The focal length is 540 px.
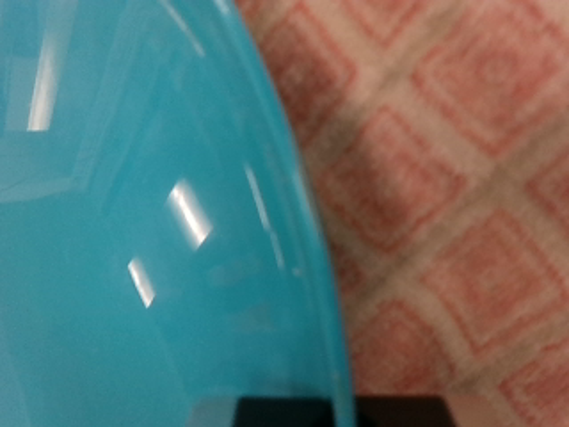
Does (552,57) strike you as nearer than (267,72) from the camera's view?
Yes

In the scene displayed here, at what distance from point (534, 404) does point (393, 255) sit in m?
0.03

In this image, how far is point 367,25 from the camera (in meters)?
0.08

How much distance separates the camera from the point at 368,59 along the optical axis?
0.08 m

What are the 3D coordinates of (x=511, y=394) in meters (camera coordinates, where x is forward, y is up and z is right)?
(0.081, -0.027, 0.032)

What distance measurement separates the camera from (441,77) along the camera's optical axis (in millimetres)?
77

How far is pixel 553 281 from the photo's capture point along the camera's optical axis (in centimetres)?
7.5

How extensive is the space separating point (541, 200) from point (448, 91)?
0.02 metres

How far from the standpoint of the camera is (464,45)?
0.07m

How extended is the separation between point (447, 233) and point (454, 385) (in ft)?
0.08

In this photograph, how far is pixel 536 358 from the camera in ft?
0.26

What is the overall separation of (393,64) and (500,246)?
3.1 centimetres

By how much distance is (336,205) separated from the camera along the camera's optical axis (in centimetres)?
8.8

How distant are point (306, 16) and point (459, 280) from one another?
0.156ft

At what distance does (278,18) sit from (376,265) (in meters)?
0.04

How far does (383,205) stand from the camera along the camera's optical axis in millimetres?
85

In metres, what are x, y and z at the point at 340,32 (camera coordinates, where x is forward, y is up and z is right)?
(0.084, 0.028, 0.007)

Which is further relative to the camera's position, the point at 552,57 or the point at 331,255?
the point at 331,255

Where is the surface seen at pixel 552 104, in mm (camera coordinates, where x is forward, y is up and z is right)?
(71, 14, 33)

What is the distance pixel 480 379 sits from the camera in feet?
0.27
